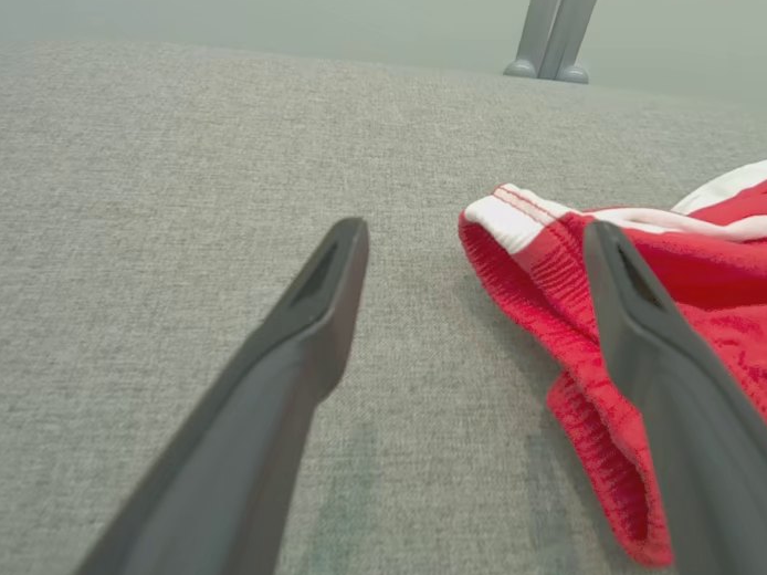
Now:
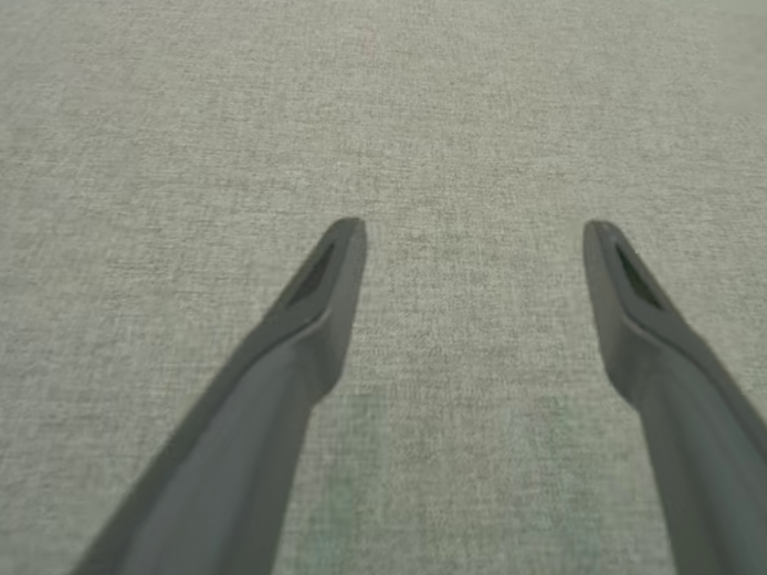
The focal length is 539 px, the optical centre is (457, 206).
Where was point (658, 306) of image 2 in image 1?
on the gripper
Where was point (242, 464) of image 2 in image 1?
on the gripper
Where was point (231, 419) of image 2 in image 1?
on the gripper
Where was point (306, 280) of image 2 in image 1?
on the gripper
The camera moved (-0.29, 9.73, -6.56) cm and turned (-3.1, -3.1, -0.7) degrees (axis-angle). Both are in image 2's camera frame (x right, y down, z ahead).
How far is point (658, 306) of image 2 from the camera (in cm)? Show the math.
Match in image 1: it moves with the camera, so can't triangulate
Depth by eye ≈ 8.4 cm
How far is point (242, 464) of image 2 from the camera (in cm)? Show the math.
Match in image 1: it moves with the camera, so can't triangulate
Depth by eye ≈ 6.3 cm
